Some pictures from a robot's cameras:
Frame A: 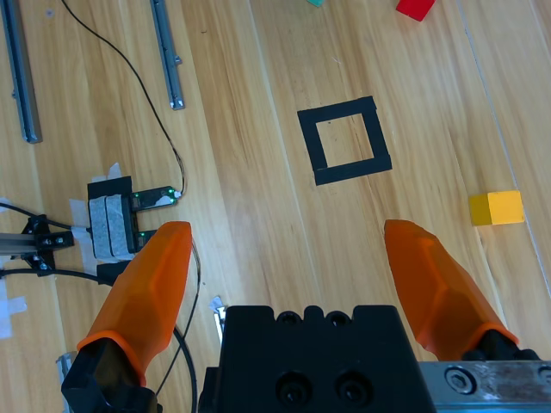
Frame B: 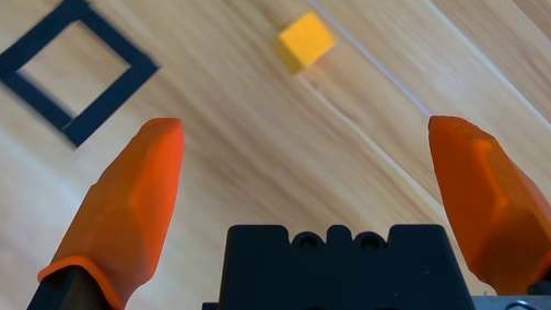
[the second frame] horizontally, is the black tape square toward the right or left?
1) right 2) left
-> 2
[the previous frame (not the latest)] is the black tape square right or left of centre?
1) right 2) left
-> 1
